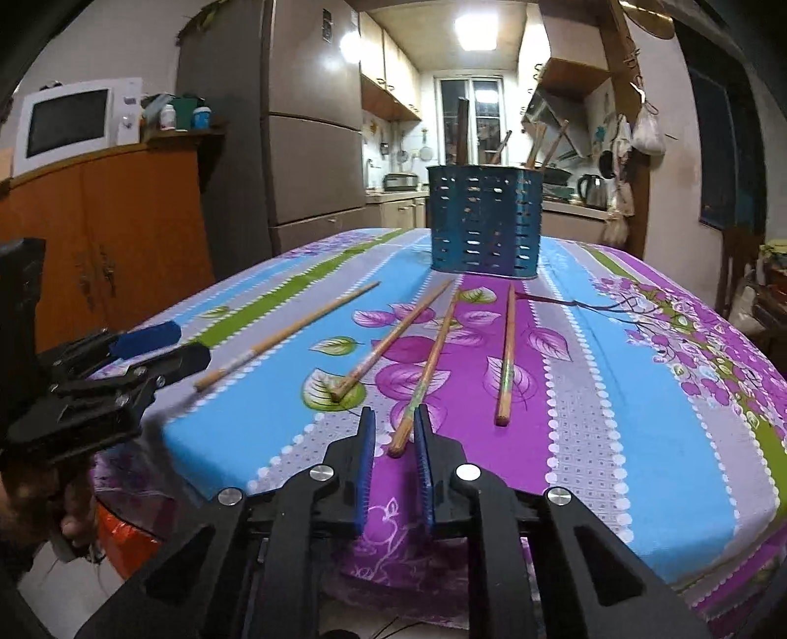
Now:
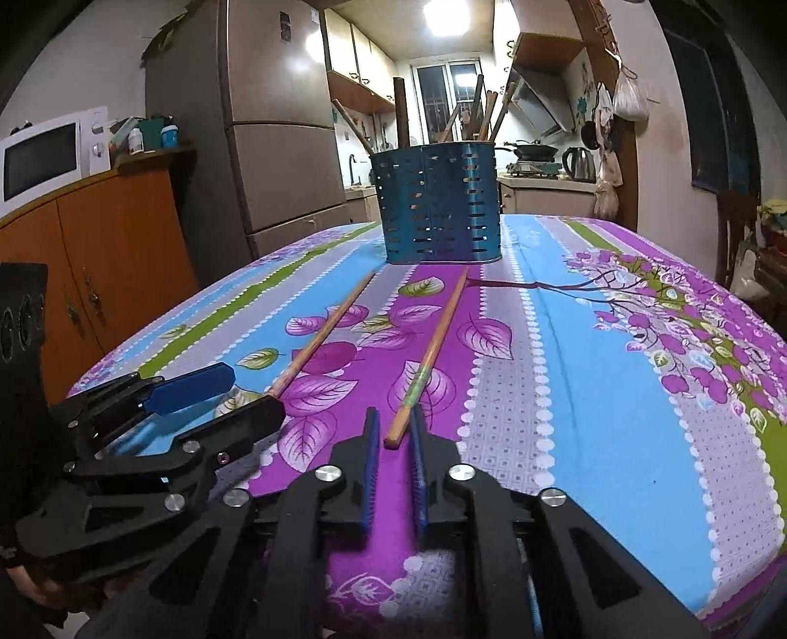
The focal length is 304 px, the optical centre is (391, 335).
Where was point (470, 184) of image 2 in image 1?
[519, 207]
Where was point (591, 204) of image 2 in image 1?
[601, 231]
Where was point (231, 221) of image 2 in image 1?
[256, 211]
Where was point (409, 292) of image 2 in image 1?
[466, 298]
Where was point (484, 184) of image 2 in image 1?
[531, 208]
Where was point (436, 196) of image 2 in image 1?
[486, 213]
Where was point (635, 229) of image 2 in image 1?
[643, 258]
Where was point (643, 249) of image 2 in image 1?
[656, 280]
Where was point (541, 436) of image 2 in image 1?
[607, 418]
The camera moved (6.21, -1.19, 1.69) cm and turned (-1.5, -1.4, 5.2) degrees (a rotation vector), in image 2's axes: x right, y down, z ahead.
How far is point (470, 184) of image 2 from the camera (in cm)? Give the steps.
Match in image 1: (519, 207)
Lens distortion: too large to triangulate
Depth ~ 29.3 cm
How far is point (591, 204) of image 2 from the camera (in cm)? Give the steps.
Match in image 1: (601, 231)
Lens distortion: too large to triangulate
Depth ~ 120.8 cm
